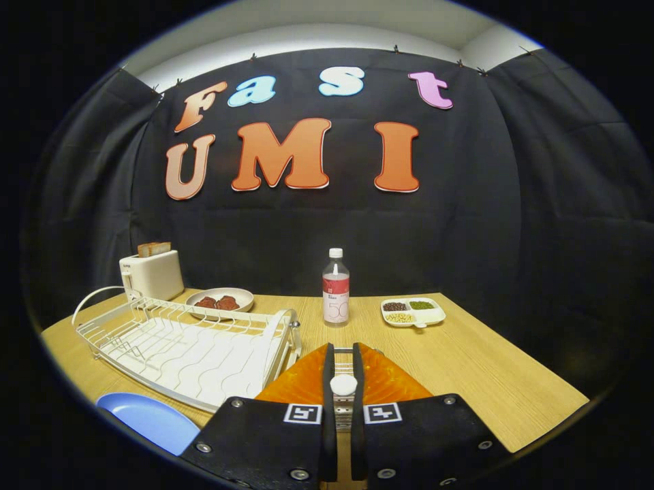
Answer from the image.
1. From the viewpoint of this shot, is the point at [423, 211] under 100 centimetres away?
yep
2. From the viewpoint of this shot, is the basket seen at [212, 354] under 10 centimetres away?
nope
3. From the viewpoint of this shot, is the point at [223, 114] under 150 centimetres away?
yep
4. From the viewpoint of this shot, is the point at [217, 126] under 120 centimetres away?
yep
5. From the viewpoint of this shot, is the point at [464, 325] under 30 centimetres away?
nope
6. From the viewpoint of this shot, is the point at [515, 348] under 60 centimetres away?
yep
